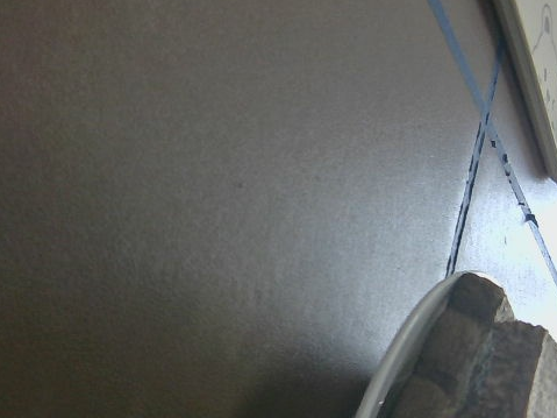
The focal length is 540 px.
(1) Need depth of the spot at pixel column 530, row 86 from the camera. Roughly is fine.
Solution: 35 cm
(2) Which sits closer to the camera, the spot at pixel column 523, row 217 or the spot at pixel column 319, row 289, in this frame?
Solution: The spot at pixel column 319, row 289
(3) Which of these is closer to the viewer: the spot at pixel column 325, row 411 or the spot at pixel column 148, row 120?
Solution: The spot at pixel column 148, row 120
